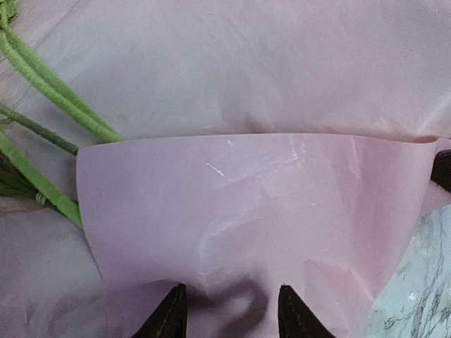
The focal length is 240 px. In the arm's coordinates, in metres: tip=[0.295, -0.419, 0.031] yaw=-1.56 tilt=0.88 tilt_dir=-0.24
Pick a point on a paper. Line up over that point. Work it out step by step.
Paper: at (254, 204)
Going straight down, the gripper lands at: (229, 296)
Error right in the picture ≈ 0.009 m
Error up in the picture ≈ 0.042 m
Picture right, in the arm's axes = (cos(yaw), sin(yaw)) = (cos(-1.56), sin(-1.56)) = (0.011, -1.000)
Picture up, in the arm's axes = (-sin(yaw), cos(yaw)) = (1.000, 0.011)
Move = error right × picture right + error up × picture up = 0.009 × (0.011, -1.000) + 0.042 × (1.000, 0.011) = (0.042, -0.009) m
New position = tip + move = (0.295, -0.419) + (0.042, -0.009) = (0.337, -0.428) m
Distance to move = √(0.042² + (-0.009)²) = 0.043 m
Lined up to begin with (within 0.02 m)? 0.043 ≥ 0.02, so no
